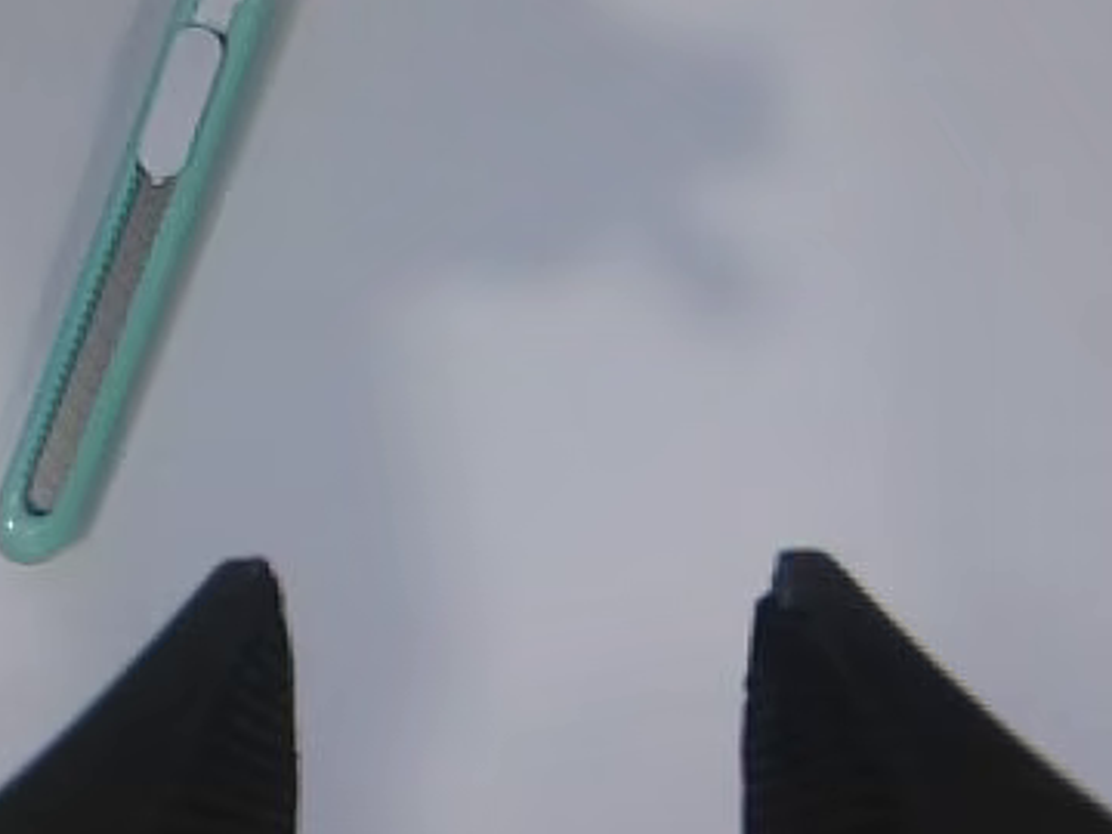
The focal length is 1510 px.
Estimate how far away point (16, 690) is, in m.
0.297
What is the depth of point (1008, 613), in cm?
29.1
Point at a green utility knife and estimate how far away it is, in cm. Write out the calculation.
Position in the image: (202, 69)
Endpoints: (101, 228), (182, 257)
Apparent size = sqrt((182 - 101)^2 + (257 - 228)^2) = 86 px
Physical size: about 1.6 cm
Depth = focal length * physical size / apparent size = 1510 * 1.6 / 86 = 28.1 cm
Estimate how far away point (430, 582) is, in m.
0.294
